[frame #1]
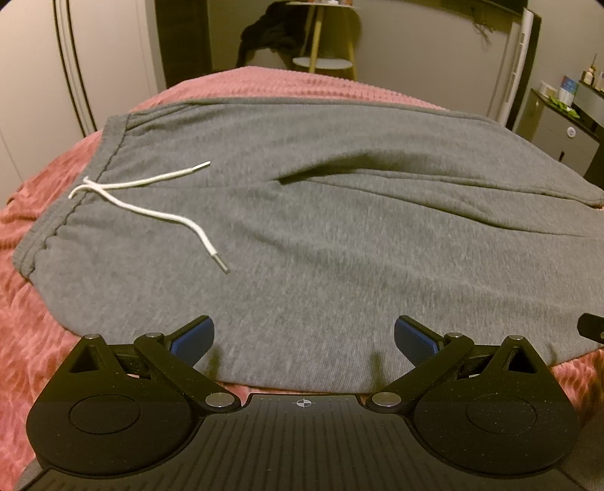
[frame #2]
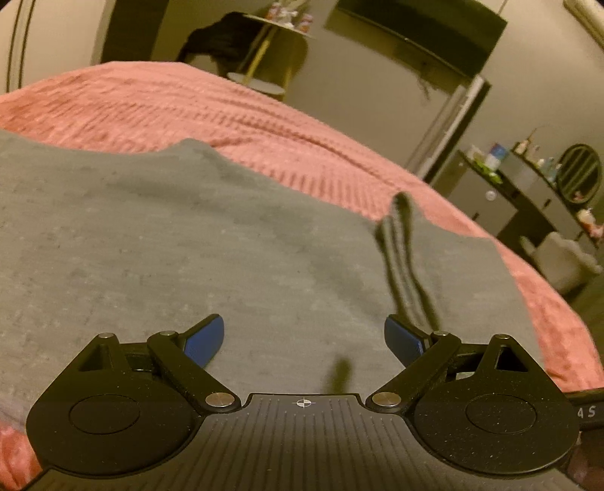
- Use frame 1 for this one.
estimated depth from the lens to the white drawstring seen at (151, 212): 269 mm
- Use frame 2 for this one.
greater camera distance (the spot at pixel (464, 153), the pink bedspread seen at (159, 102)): The spot at pixel (464, 153)
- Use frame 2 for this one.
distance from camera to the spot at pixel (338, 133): 563 mm
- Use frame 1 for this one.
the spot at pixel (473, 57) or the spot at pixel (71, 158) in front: The spot at pixel (71, 158)
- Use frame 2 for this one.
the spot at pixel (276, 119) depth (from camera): 480 mm
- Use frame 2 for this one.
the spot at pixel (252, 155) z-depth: 354 mm
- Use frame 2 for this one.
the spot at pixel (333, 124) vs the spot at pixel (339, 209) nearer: The spot at pixel (339, 209)
